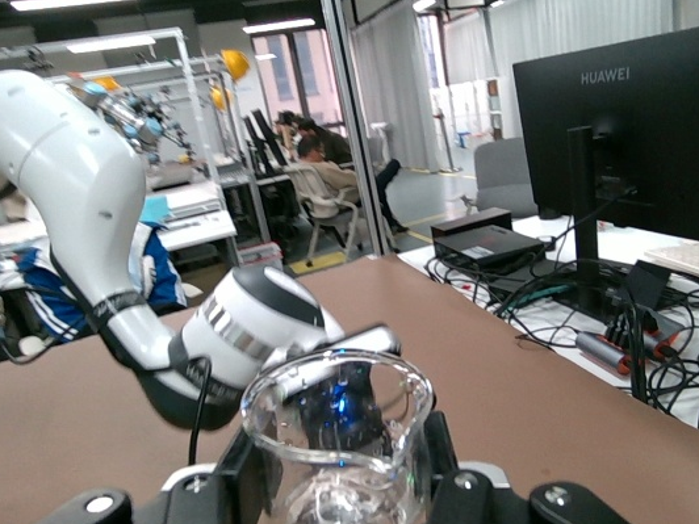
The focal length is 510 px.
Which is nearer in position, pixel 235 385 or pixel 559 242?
pixel 235 385

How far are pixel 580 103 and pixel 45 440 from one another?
1.078m

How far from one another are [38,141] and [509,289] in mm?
814

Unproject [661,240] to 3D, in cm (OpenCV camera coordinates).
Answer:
(74.3, -5.0, 116.0)

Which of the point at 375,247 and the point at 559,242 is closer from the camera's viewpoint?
the point at 559,242

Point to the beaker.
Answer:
(339, 451)

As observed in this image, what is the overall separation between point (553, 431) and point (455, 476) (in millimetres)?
570

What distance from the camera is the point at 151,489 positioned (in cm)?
68.2

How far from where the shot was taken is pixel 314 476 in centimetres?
13.1

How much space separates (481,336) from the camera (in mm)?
881

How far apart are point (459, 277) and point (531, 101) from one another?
0.419 m

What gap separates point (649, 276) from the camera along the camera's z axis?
866 mm

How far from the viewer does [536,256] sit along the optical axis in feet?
3.621

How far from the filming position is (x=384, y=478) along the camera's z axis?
0.429ft

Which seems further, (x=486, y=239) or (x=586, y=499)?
(x=486, y=239)

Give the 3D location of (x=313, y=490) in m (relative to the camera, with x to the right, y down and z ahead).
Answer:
(-0.009, 0.059, 0.133)

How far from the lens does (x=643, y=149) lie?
794mm

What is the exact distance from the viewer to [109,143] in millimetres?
473
